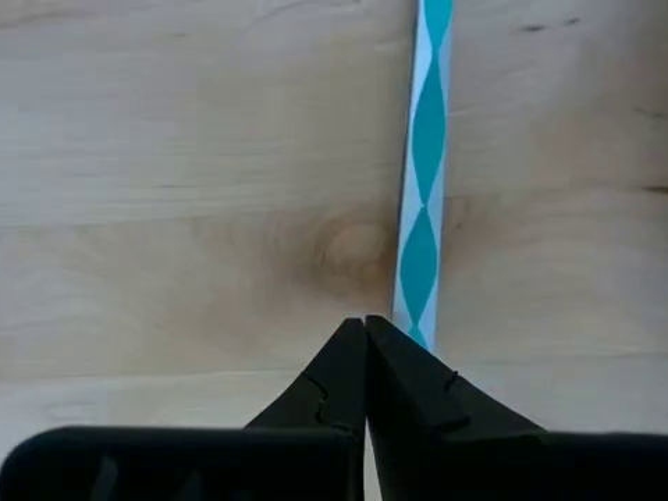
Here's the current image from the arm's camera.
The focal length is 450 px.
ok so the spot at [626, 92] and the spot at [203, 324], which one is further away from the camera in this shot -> The spot at [203, 324].
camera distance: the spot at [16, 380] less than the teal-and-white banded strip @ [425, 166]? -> no
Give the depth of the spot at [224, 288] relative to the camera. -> Maybe 0.120 metres.
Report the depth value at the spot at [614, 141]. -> Its depth is about 0.105 metres.
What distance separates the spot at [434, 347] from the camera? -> 0.124 metres.
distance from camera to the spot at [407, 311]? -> Close to 0.117 metres.
